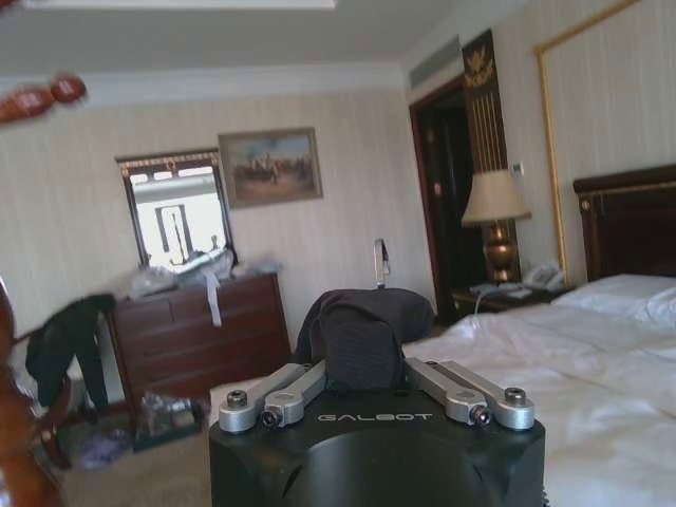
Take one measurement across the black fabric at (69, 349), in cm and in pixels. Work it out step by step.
Actual span ≈ 42.4 cm
Edge pixels: (28, 347), (98, 352)
Apparent span = √((98 − 28)² + (352 − 347)²) = 70 px
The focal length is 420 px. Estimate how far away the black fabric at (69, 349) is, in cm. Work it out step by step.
Depth = focal length × actual span ÷ apparent span = 420 × 42.4 ÷ 70 = 254.4 cm
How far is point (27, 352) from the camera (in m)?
2.45
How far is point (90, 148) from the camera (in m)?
3.08
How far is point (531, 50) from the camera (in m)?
2.49
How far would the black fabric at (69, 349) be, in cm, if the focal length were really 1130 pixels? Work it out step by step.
Depth = focal length × actual span ÷ apparent span = 1130 × 42.4 ÷ 70 = 684.5 cm
